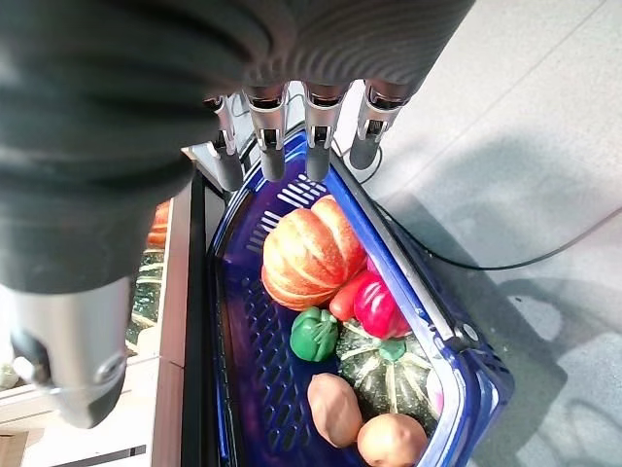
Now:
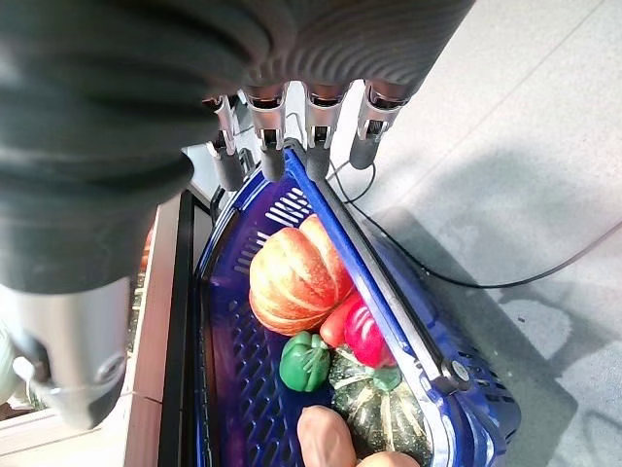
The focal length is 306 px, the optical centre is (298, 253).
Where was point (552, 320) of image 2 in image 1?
[548, 301]
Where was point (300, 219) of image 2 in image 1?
[311, 201]
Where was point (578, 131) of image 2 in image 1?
[583, 121]
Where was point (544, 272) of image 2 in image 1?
[543, 255]
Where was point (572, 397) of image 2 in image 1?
[563, 370]
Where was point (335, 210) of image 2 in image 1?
[353, 191]
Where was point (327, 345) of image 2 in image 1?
[336, 319]
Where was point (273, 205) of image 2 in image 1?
[285, 187]
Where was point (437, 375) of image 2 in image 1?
[451, 335]
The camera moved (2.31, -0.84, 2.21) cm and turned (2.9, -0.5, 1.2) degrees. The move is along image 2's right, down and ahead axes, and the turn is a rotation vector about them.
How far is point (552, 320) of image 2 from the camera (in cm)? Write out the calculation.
In image 1: (548, 301)
Lens distortion: small
Corrected for the turn = (548, 301) rotated by (-2.9, 0.5, -1.2) degrees = (556, 312)
Disparity in y = 312 − 320 = -8 px, too small to triangulate
Depth by eye ≈ 43.6 cm
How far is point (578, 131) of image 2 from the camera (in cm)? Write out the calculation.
In image 1: (583, 121)
Lens distortion: small
Corrected for the turn = (583, 121) rotated by (-2.9, 0.5, -1.2) degrees = (579, 132)
Disparity in x = 579 − 578 = 1 px, too small to triangulate
Depth by eye ≈ 48.4 cm
